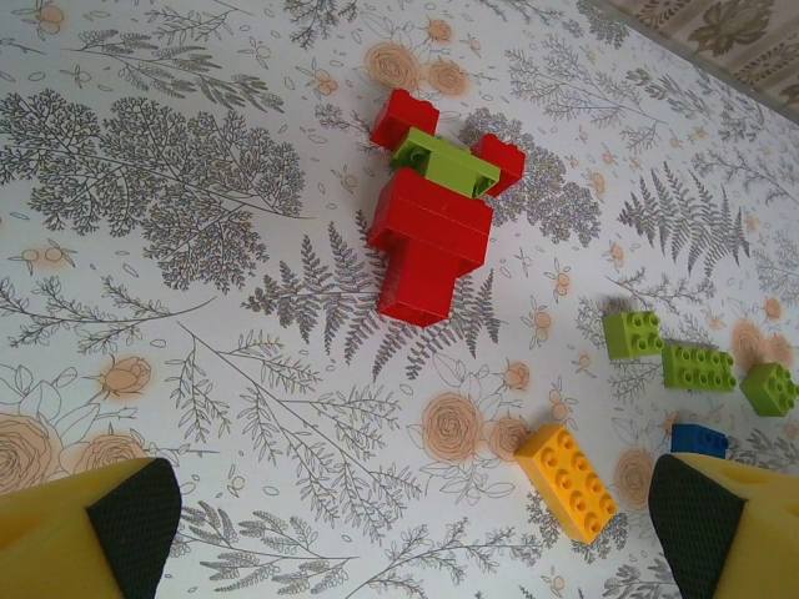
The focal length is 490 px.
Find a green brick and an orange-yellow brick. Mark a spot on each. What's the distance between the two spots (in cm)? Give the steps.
Green brick: pixel (631, 331), depth: about 33.5 cm
Orange-yellow brick: pixel (551, 458), depth: about 28.7 cm
Offset across the image: about 10.1 cm
Depth offset = 33.5 - 28.7 = 4.8 cm
Straight-line distance = sqrt(offset across the image^2 + depth offset^2) = sqrt(10.1^2 + 4.8^2) = 11.2 cm
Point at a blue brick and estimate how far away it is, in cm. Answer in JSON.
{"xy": [689, 437], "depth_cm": 33.9}
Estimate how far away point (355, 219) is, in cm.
29.4
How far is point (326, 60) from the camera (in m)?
0.310
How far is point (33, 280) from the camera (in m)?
0.224
